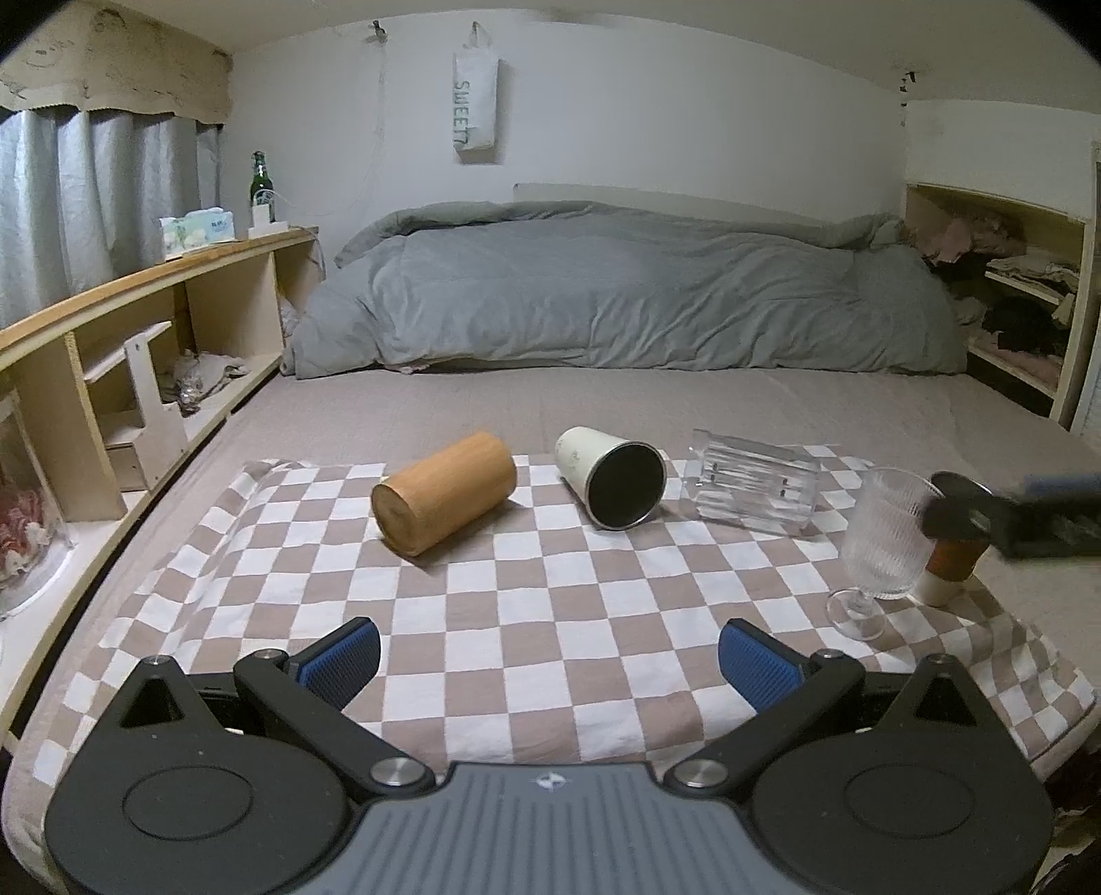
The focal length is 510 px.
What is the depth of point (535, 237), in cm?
114.7
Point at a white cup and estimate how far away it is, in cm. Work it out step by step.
Pixel: (617, 476)
Endpoints: (595, 523), (618, 437)
Apparent size = √((618 - 595)² + (523 - 437)²) = 89 px
Real size ≈ 8.0 cm
Depth = focal length × real size / apparent size = 510 × 8.0 / 89 = 45.8 cm
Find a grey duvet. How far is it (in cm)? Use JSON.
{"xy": [583, 284], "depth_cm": 108.5}
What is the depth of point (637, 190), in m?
1.27
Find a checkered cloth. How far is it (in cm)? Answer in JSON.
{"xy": [541, 635], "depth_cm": 35.9}
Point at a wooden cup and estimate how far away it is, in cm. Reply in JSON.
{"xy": [426, 501], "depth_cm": 40.6}
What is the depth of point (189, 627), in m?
0.34
